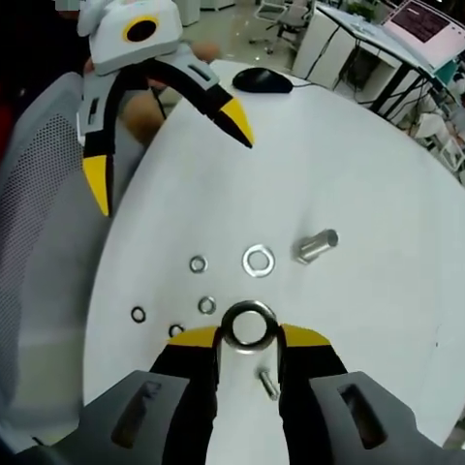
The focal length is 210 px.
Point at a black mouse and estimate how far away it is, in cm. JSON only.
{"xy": [254, 79], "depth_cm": 27.8}
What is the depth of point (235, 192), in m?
0.245
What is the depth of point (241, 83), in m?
0.283
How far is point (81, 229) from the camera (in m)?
0.202
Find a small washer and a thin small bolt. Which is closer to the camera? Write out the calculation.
Small washer: pixel (256, 249), depth ≈ 22.9 cm
Thin small bolt: pixel (264, 375), depth ≈ 18.0 cm
Depths: 18.0 < 22.9
Closer to the camera: thin small bolt
